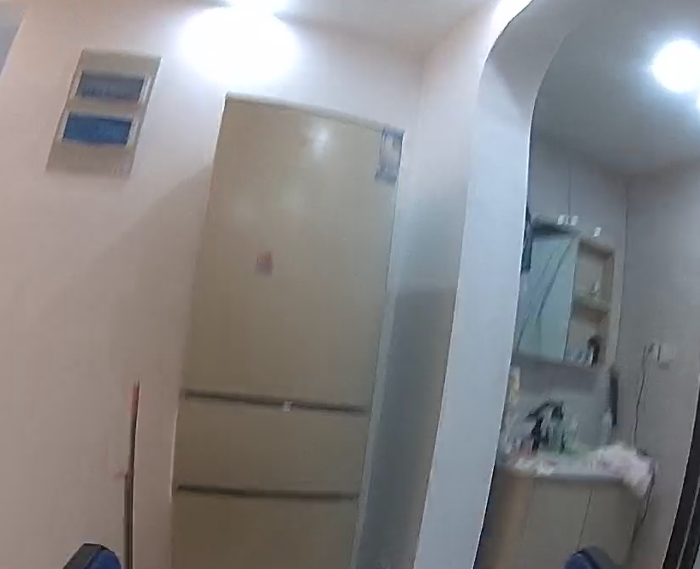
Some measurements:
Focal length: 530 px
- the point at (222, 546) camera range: 122 cm
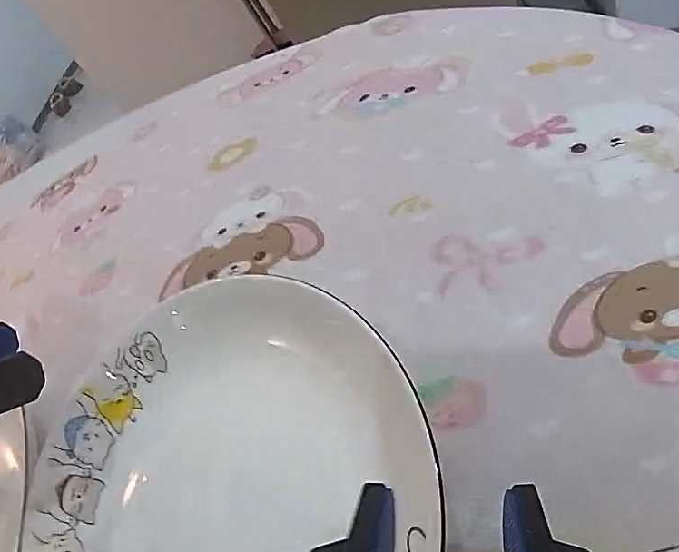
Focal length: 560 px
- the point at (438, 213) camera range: 24 cm
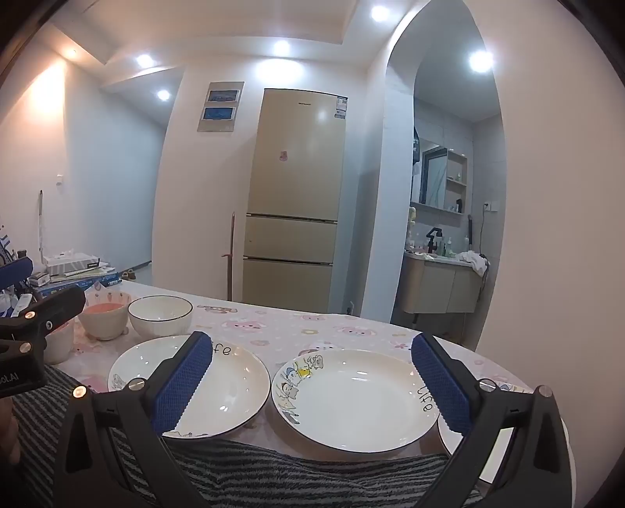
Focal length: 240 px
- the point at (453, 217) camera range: 195 cm
